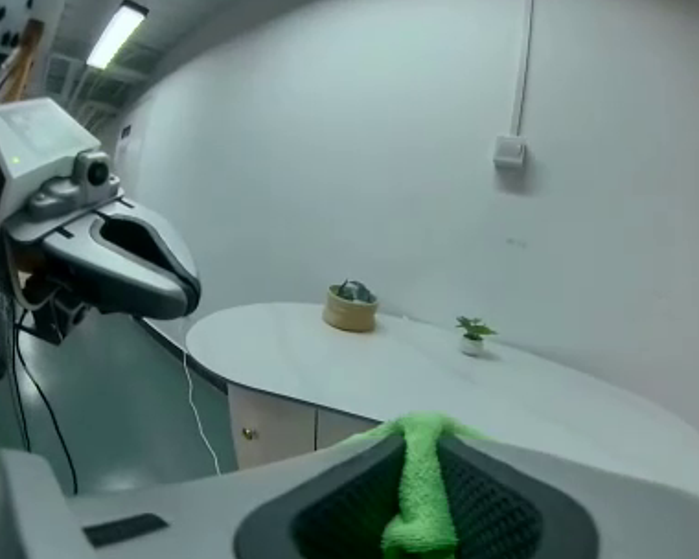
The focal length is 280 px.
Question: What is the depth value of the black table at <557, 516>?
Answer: not visible

Question: Please give distance of the point at <429, 219> from the table at <532, 390>.
Answer: 608 mm

Question: How far does the point at <534, 387> lie from the point of view of this shot?
Answer: 481 mm

